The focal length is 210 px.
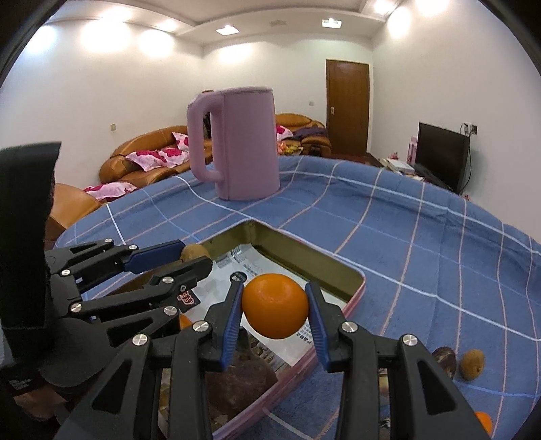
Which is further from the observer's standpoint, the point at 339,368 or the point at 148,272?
the point at 148,272

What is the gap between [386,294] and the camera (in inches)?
7.48

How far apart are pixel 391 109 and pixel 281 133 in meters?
1.87

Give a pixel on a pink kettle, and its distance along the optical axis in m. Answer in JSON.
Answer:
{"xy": [241, 142], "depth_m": 0.339}

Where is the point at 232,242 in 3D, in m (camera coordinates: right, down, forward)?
(-0.047, 0.011, 0.238)

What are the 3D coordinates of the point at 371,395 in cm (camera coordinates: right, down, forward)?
(2.8, 4.6, 4.1)

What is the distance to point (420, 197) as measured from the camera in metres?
0.28

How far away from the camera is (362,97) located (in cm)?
323.2

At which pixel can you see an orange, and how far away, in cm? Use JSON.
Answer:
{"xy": [275, 306], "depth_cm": 9.7}

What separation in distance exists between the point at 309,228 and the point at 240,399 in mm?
248

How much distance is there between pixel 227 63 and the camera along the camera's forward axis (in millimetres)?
3212

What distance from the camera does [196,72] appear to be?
316.8cm

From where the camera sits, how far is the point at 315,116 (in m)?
3.63

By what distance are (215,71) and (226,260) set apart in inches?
189.34

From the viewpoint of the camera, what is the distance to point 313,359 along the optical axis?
0.375 ft

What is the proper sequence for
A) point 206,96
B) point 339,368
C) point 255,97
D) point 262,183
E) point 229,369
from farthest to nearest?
point 262,183 → point 255,97 → point 206,96 → point 229,369 → point 339,368

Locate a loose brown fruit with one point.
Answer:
(472, 363)

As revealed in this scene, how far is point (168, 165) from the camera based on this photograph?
6.789 feet

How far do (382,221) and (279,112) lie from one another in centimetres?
415.7

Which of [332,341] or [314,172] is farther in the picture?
[314,172]

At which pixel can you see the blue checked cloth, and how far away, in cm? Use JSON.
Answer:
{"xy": [422, 257], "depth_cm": 23.1}
